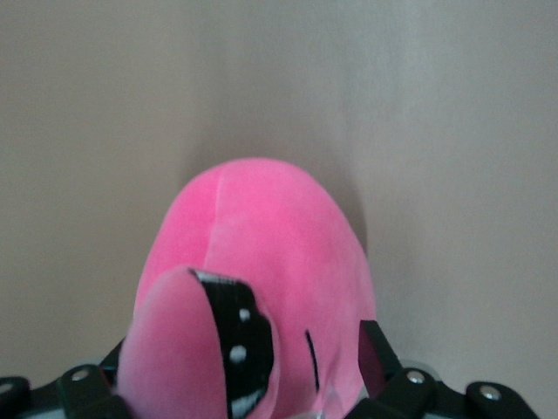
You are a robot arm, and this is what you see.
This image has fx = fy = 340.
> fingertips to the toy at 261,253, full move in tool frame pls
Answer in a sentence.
Shift 0.1 cm to the right, 4.4 cm up and 0.5 cm back.
